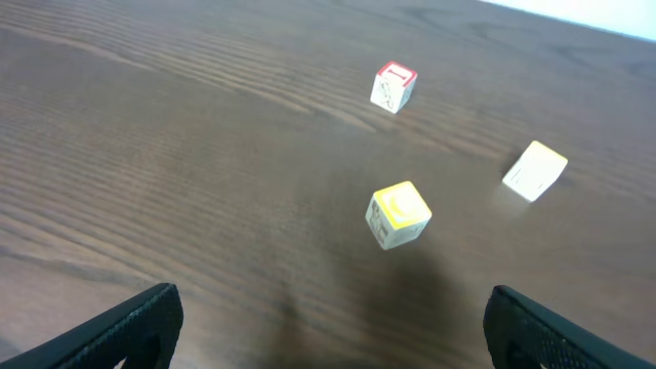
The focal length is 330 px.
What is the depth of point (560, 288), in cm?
22.6
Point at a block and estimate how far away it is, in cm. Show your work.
Location: (400, 214)
Opposite edges: (370, 227), (423, 201)
Span in the image = √((423 − 370)² + (227 − 201)²) = 59 px
Physical span ≈ 4.0 cm
Depth = focal length × physical span / span in the image = 330 × 4.0 / 59 = 22.4 cm
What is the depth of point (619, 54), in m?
0.448
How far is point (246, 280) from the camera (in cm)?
20.5
